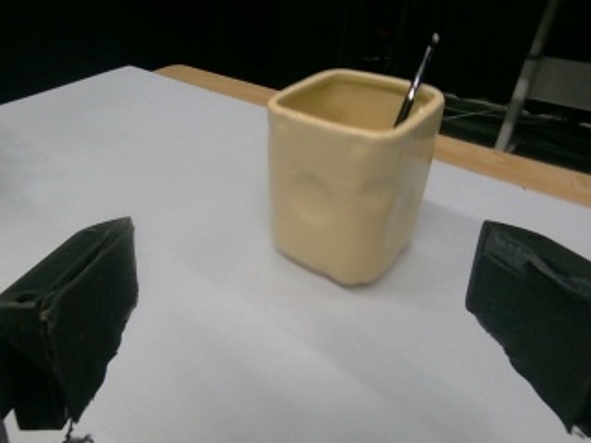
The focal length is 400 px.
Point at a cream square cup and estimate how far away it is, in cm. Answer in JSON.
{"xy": [348, 161], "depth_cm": 20.2}
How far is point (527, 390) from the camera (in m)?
0.201
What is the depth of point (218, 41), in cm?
155.7
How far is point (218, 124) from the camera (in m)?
0.469
